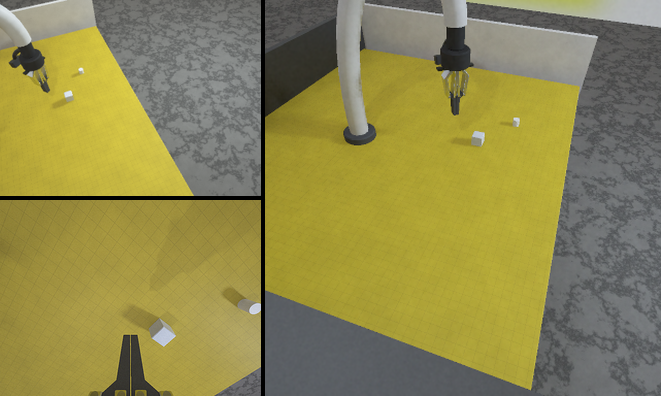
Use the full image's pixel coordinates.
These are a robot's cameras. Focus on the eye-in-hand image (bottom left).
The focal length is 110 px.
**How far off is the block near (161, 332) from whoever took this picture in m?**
0.182 m.

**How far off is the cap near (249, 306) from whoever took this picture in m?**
0.179 m.

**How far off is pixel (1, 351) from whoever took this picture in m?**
0.232 m.

